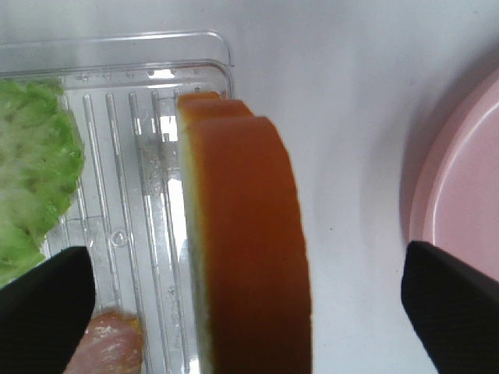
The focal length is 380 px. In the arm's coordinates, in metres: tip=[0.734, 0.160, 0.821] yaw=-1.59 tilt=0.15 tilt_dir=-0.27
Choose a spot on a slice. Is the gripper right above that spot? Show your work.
Slice: at (246, 241)
Where the gripper would land: (238, 191)
Offset right in the image ≈ -0.004 m
Offset up in the image ≈ 0.029 m (as if seen from straight overhead; perspective puts the point's pixel below the landing spot)
Image right, in the arm's axes = (cos(yaw), sin(yaw)) = (cos(-1.59), sin(-1.59)) = (-0.019, -1.000)
Image up, in the arm's axes = (-sin(yaw), cos(yaw)) = (1.000, -0.019)
Move = offset right × image right + offset up × image up = -0.004 × (-0.019, -1.000) + 0.029 × (1.000, -0.019) = (0.029, 0.003) m
Goal = tip + move = (0.734, 0.160) + (0.029, 0.003) = (0.763, 0.163) m
Length of the move = √(0.029² + 0.003²) = 0.029 m
Lined up (within 0.02 m)? 0.029 ≥ 0.02, so no
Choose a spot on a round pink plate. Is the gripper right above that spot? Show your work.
Round pink plate: at (454, 209)
Where the gripper would land: (238, 191)
Offset right in the image ≈ 0.117 m
Offset up in the image ≈ -0.008 m
Image right, in the arm's axes = (cos(yaw), sin(yaw)) = (cos(-1.59), sin(-1.59)) = (-0.019, -1.000)
Image up, in the arm's axes = (-sin(yaw), cos(yaw)) = (1.000, -0.019)
Move = offset right × image right + offset up × image up = 0.117 × (-0.019, -1.000) + (-0.008) × (1.000, -0.019) = (-0.010, -0.117) m
Goal = tip + move = (0.734, 0.160) + (-0.010, -0.117) = (0.724, 0.043) m
Length of the move = √((-0.010)² + (-0.117)²) = 0.117 m
Lined up (within 0.02 m)? 0.117 ≥ 0.02, so no
